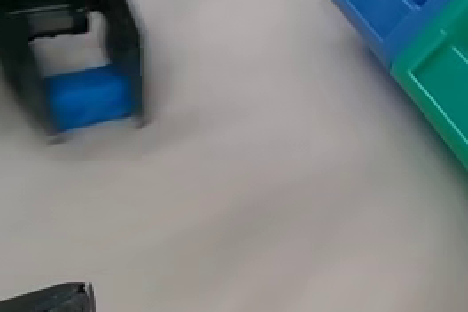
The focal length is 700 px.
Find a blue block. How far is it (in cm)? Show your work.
Position in the image: (89, 96)
Endpoints: (50, 106), (129, 87)
Size in the image = √((129 - 50)² + (106 - 87)²) = 81 px
Actual size ≈ 3.2 cm
Distance from the camera = focal length × actual size / size in the image = 700 × 3.2 / 81 = 27.7 cm
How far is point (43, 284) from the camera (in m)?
0.216
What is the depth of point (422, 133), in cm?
29.8
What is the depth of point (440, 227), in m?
0.248
